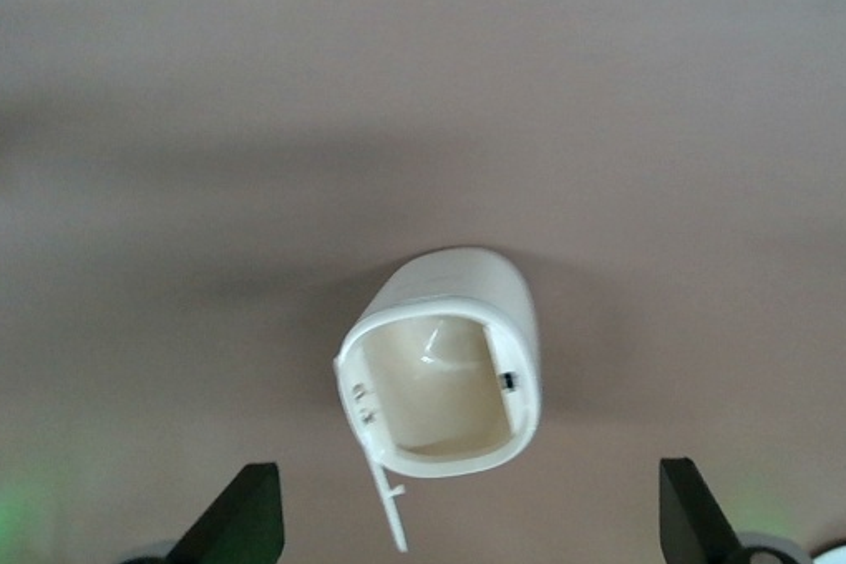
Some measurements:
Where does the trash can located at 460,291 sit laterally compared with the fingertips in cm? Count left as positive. 2.9
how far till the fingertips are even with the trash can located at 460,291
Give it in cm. 27.1
